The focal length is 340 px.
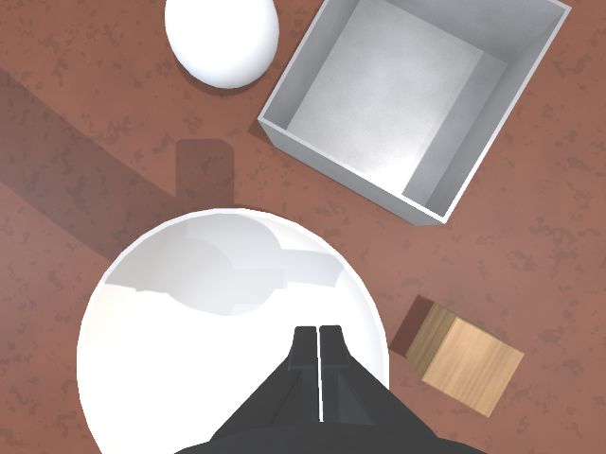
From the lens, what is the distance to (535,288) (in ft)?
0.735

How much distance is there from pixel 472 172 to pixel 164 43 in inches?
8.84

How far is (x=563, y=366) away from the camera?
0.729ft

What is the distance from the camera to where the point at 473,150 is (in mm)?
187

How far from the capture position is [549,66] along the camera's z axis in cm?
22.6

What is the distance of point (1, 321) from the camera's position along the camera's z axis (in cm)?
25.2

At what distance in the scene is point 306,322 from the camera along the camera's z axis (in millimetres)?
231

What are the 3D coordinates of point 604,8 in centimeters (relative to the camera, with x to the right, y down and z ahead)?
(19.7, -14.3, 22.4)

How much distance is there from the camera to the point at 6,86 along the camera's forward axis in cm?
25.4

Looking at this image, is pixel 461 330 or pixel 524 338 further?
pixel 524 338

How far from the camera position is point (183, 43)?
18.7 cm

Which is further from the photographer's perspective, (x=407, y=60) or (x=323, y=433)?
(x=407, y=60)

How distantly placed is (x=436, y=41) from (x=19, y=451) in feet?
1.353

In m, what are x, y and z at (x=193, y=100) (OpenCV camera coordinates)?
(-0.078, -0.090, 0.243)

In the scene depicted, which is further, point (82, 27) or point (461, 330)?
point (82, 27)

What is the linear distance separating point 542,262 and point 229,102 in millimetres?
236

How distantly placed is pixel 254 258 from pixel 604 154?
23.8cm
